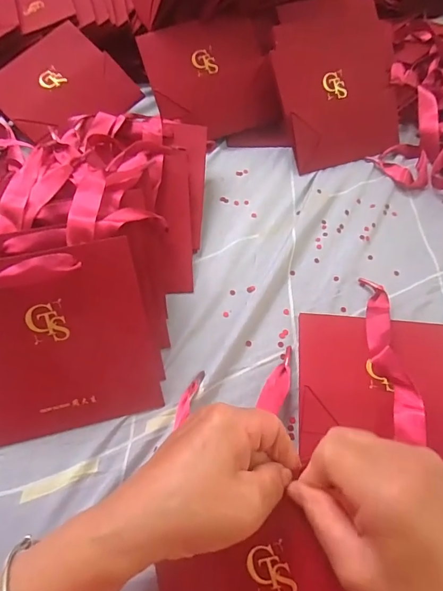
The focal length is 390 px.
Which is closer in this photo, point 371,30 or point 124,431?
point 124,431

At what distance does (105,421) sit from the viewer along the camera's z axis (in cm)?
30.8

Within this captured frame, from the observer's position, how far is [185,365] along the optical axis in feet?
1.10

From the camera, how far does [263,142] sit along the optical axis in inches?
19.41

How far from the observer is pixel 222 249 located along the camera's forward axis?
0.40 metres

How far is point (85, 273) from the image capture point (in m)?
0.29

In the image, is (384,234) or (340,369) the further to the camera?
(384,234)

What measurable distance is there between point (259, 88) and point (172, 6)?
0.451ft

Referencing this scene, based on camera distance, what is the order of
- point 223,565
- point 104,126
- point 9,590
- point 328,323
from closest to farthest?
point 9,590 < point 223,565 < point 328,323 < point 104,126

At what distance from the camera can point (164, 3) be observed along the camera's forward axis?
460 millimetres

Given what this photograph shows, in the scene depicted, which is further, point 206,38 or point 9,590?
point 206,38

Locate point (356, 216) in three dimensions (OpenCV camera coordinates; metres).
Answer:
(0.148, -0.086, 0.428)

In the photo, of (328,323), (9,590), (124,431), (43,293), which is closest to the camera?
(9,590)

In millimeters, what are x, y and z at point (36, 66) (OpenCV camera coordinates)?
(-230, -284, 486)

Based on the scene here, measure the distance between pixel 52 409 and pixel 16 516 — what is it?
0.245 feet

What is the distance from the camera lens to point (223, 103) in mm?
482

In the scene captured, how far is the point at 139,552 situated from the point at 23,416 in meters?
0.16

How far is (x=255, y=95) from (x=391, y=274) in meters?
0.28

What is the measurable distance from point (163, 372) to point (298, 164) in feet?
0.95

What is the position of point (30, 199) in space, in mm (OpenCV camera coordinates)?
(-158, -79, 323)

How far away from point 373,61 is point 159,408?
47.8 centimetres

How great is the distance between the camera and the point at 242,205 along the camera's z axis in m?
0.44

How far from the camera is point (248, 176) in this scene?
0.46 m
